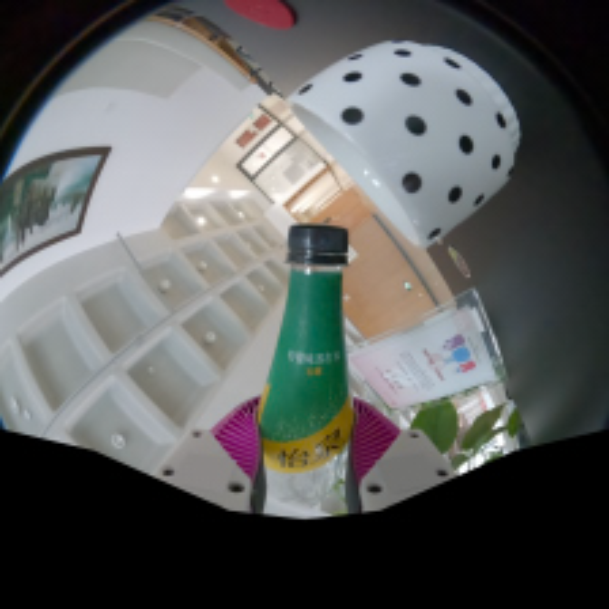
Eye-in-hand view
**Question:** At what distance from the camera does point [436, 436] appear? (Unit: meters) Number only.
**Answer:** 0.55

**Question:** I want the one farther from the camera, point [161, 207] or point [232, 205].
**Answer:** point [232, 205]

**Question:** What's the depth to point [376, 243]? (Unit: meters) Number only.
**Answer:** 7.03

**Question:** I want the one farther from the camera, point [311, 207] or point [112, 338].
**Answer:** point [311, 207]

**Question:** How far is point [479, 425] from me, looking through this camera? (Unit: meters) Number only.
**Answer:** 0.50

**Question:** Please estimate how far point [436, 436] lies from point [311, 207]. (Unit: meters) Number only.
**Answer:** 7.83

